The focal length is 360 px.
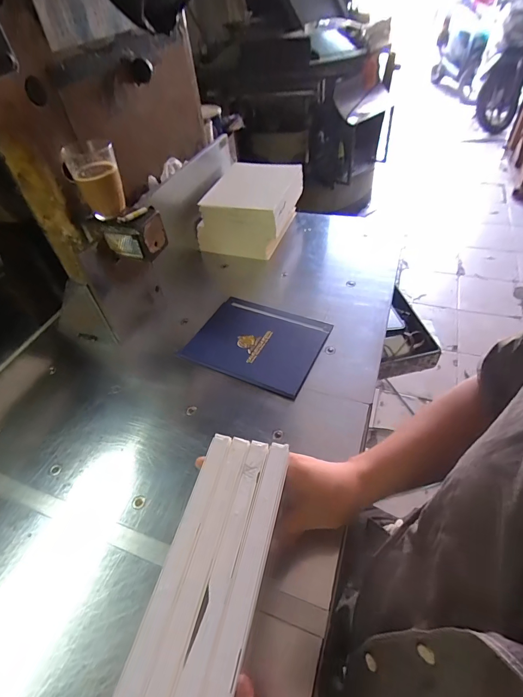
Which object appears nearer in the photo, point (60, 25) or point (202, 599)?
point (202, 599)

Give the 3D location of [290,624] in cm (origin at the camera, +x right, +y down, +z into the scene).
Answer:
(2.9, 27.2, 35.3)

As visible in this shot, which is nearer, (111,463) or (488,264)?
(111,463)

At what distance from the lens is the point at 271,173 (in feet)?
2.679

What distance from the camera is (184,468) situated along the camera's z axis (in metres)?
0.468

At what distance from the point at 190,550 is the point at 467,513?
0.188 metres

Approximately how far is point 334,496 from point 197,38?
8.066 ft

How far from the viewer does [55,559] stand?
40.3 cm

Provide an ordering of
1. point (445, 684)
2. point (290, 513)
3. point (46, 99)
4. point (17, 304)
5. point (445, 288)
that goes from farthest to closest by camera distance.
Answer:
point (445, 288)
point (17, 304)
point (46, 99)
point (290, 513)
point (445, 684)

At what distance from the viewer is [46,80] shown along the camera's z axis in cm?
44.1

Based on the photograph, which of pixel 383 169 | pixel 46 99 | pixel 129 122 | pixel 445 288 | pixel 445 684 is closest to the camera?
pixel 445 684

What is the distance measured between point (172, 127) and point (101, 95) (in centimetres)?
18.1

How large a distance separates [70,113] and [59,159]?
2.52 inches

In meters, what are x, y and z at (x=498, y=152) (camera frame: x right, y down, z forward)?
(1.389, -1.149, 2.103)

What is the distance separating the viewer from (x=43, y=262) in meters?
0.662

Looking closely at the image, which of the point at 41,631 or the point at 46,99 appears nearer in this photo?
the point at 41,631

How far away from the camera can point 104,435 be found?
50.8cm

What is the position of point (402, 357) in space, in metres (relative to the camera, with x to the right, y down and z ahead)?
(0.287, 0.018, 0.729)

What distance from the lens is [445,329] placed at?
1.581m

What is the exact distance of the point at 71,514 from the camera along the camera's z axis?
436 millimetres

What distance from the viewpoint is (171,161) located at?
670mm

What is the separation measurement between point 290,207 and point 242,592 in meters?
0.835

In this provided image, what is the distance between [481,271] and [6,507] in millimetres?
1981
